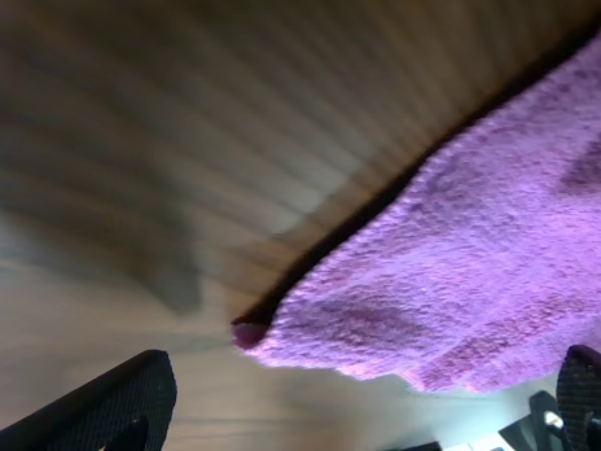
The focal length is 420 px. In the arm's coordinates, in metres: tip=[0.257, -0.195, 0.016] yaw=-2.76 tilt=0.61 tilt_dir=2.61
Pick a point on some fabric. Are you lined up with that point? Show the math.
Fabric: at (571, 230)
Going straight down, the gripper lands at: (321, 288)
Offset right in the image ≈ 0.086 m
Offset up in the image ≈ -0.016 m (as if seen from straight overhead; perspective puts the point's pixel above the landing spot)
Image right, in the arm's axes = (cos(yaw), sin(yaw)) = (cos(-2.76), sin(-2.76)) = (-0.928, -0.372)
Image up, in the arm's axes = (-sin(yaw), cos(yaw)) = (0.372, -0.928)
Move = offset right · image right + offset up · image up = 0.086 · (-0.928, -0.372) + (-0.016) · (0.372, -0.928) = (-0.086, -0.017) m
Goal = tip + move = (0.257, -0.195) + (-0.086, -0.017) = (0.171, -0.212) m
Length of the move = √((-0.086)² + (-0.017)²) = 0.088 m
Lined up (within 0.02 m)? 0.088 ≥ 0.02, so no
